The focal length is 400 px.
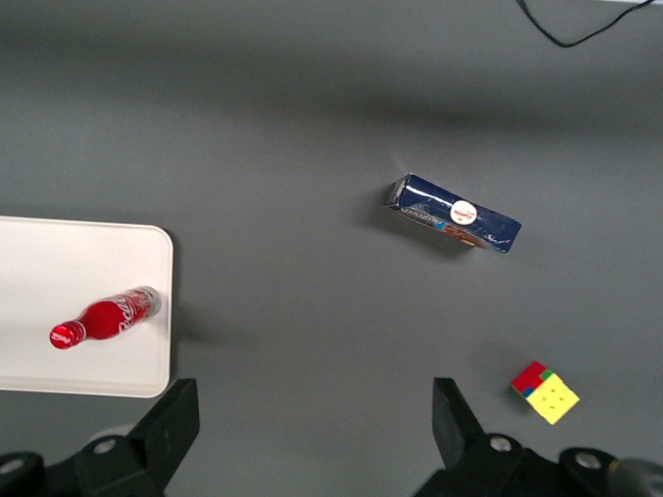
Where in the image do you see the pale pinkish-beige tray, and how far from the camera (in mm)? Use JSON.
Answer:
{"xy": [62, 269], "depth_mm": 611}

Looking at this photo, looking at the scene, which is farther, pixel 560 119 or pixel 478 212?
pixel 560 119

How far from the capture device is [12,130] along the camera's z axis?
1.963 ft

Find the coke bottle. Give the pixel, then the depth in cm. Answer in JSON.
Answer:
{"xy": [105, 318], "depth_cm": 48.5}

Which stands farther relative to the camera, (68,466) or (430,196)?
(430,196)

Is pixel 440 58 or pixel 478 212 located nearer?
pixel 478 212

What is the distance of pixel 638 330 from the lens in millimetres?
633

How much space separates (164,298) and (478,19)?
0.644m

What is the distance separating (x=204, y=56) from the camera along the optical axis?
23.48 inches

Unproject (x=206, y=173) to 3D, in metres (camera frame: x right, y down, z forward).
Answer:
(-0.197, -0.115, 0.607)

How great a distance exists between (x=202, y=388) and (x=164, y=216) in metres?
0.276

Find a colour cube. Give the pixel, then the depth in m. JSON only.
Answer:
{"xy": [546, 392], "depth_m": 0.583}

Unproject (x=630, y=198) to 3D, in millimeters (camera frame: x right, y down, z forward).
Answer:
(462, -80, 621)

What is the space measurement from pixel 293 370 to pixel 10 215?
49.5 cm

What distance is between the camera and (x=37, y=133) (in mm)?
599

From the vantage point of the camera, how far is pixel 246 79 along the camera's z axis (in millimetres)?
599

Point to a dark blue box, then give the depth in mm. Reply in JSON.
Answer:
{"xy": [453, 213], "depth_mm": 492}

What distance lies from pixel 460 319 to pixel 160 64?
0.604m

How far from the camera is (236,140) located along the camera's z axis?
23.79 inches

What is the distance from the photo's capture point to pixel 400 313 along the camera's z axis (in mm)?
625

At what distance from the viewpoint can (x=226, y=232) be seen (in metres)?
0.612
